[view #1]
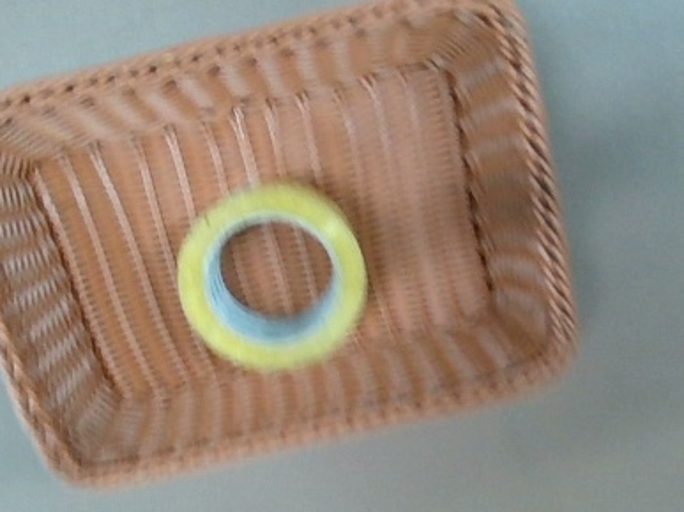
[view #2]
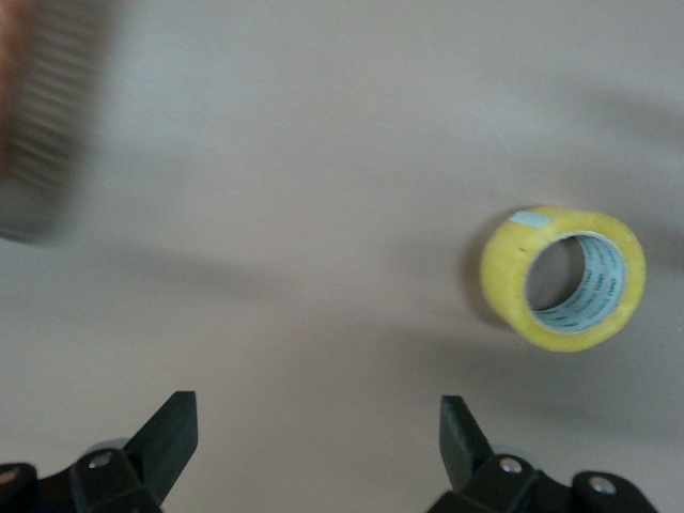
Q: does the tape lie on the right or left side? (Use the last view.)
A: right
